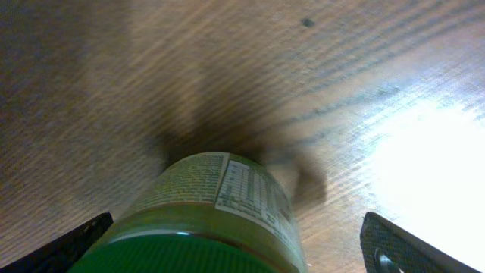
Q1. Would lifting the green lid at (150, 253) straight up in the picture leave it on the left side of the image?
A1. yes

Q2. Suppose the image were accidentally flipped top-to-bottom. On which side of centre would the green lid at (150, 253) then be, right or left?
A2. left

